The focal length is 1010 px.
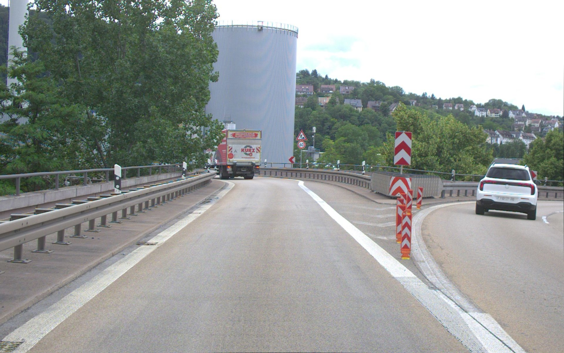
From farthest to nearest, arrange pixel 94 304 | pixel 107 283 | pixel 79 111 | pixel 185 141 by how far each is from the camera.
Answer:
pixel 185 141 → pixel 79 111 → pixel 107 283 → pixel 94 304

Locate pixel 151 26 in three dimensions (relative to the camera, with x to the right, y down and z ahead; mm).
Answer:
(-5902, -6653, 46237)

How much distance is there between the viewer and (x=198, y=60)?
44.7 meters

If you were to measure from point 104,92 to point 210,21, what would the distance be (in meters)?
6.16

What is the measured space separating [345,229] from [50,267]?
33.3 ft

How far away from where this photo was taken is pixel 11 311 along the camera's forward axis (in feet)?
30.2

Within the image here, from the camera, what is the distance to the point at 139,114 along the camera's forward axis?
147 ft

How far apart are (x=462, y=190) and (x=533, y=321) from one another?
4030cm

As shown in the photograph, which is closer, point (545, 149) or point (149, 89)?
point (149, 89)

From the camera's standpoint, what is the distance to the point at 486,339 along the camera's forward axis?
861cm

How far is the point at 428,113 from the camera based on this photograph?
208 feet

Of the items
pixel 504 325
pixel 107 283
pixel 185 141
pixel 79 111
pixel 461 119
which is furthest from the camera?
pixel 461 119

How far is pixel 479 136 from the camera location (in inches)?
2485

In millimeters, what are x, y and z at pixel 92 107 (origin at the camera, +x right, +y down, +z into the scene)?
(-8146, -2803, 43717)

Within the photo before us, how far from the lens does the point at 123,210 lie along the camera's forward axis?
18.5 metres

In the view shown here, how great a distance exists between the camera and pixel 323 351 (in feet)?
26.2

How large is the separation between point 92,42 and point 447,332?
4055 cm

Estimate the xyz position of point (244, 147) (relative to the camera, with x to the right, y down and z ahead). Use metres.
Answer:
(-2.47, -1.76, 70.72)

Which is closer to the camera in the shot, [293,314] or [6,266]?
[293,314]

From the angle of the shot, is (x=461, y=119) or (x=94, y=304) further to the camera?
(x=461, y=119)

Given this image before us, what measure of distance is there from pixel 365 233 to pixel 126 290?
10220 millimetres

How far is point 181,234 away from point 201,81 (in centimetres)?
2662

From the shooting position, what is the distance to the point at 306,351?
8001 millimetres
